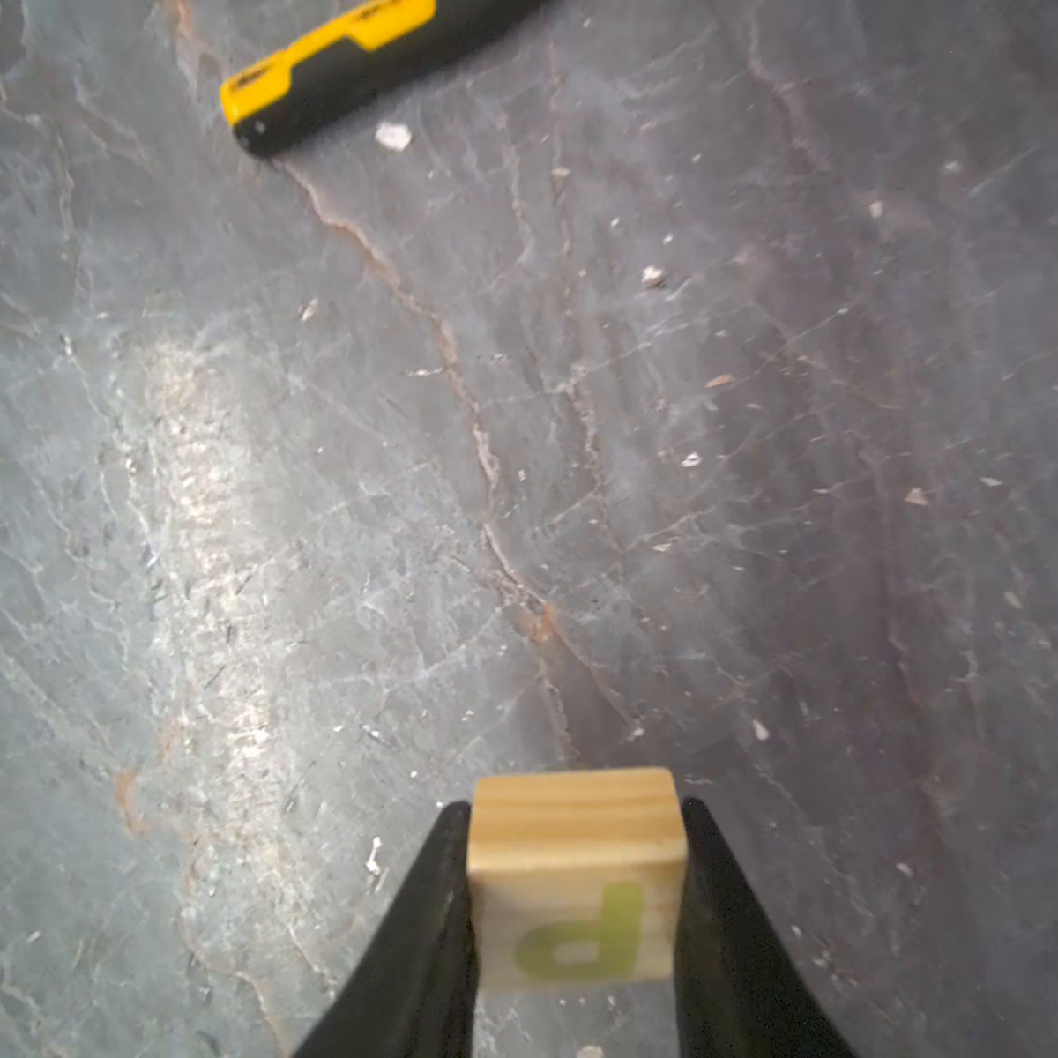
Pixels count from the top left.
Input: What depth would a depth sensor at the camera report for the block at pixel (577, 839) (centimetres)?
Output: 8.1 centimeters
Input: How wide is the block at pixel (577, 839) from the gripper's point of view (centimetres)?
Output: 2.9 centimeters
